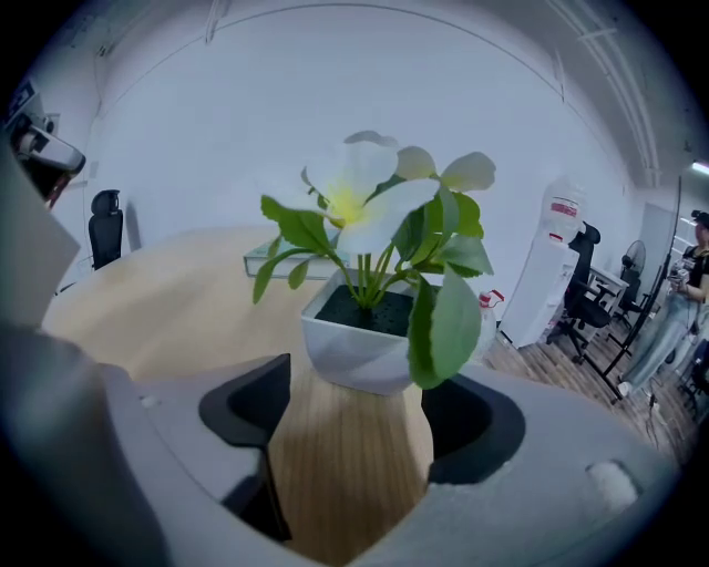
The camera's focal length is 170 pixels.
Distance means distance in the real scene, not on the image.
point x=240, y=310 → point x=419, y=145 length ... 93.0 centimeters
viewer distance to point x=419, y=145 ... 64.3 centimeters
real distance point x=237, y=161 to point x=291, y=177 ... 31.3 centimeters
